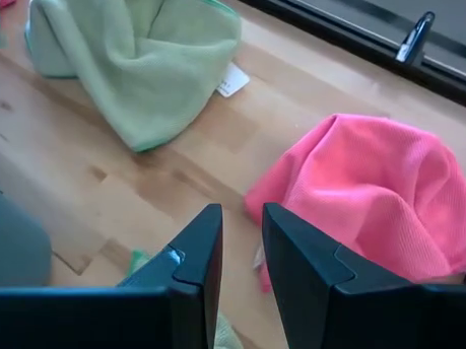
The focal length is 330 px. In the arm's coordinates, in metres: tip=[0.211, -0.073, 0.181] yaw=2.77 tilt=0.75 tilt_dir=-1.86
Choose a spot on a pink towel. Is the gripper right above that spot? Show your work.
Pink towel: at (383, 188)
Where the gripper would land: (244, 271)
Gap right in the picture ≈ 0.117 m
Gap up in the picture ≈ 0.064 m
Picture right, in the arm's axes = (cos(yaw), sin(yaw)) = (cos(2.77), sin(2.77)) = (-0.932, 0.363)
Picture up, in the arm's axes = (-sin(yaw), cos(yaw)) = (-0.363, -0.932)
Move = gap right × picture right + gap up × picture up = 0.117 × (-0.932, 0.363) + 0.064 × (-0.363, -0.932) = (-0.132, -0.017) m
Goal = tip + move = (0.211, -0.073) + (-0.132, -0.017) = (0.079, -0.090) m
Length of the move = √((-0.132)² + (-0.017)²) = 0.133 m
Lined up (within 0.02 m)? 0.133 ≥ 0.02, so no
